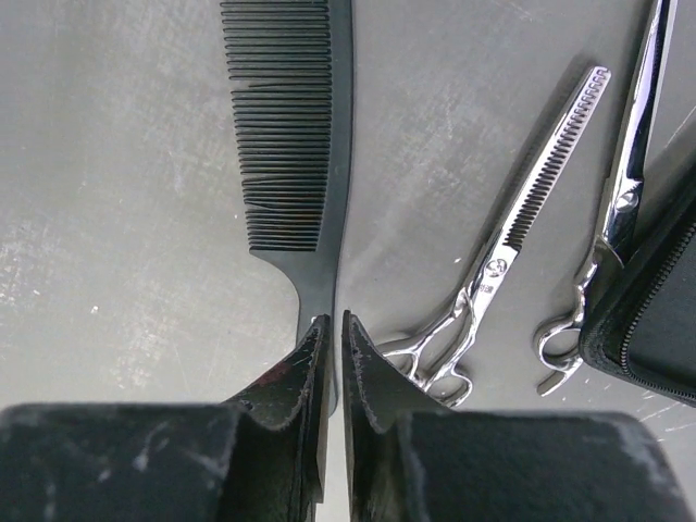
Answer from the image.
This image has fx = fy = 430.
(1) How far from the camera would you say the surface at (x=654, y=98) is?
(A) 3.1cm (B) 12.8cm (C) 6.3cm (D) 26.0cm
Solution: B
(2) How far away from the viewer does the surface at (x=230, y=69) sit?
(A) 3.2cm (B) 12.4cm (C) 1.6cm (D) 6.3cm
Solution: B
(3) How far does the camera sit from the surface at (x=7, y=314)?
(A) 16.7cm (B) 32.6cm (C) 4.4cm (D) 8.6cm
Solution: A
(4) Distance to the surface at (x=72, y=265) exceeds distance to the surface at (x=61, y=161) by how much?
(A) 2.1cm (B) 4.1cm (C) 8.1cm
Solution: A
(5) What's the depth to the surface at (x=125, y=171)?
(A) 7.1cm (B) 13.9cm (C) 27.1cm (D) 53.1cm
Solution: B
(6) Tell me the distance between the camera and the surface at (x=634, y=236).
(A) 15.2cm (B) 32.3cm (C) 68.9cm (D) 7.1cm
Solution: A
